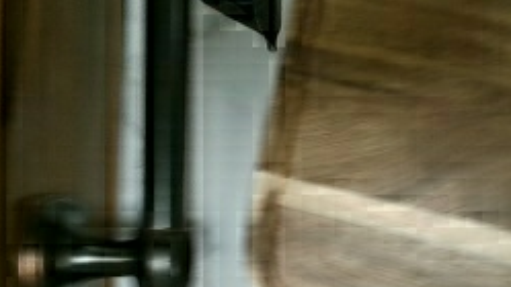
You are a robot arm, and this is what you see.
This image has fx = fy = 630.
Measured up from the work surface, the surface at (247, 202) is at 0.0 cm.
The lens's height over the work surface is 34.6 cm.
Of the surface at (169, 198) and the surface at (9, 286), the surface at (169, 198) is lower.
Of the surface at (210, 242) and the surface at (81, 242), the surface at (81, 242) is higher.
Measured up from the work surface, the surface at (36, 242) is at 9.8 cm.
